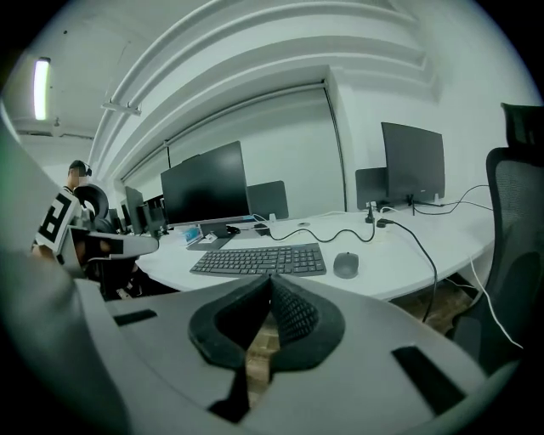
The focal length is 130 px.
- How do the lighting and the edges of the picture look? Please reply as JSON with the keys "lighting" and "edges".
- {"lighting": "bright indoor light", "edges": "dark, rounded corners with wide-angle distortion"}
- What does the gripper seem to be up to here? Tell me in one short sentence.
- The open, empty gripper is facing a desk with computer equipment, but the exact task isn't clear.
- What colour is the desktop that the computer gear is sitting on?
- White
- Measure the straight-line distance from the keyboard at 261,259 to the mouse at 345,265. [meters]
- Roughly 0.23 m.
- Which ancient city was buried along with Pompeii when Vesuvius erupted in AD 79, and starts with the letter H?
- Herculaneum
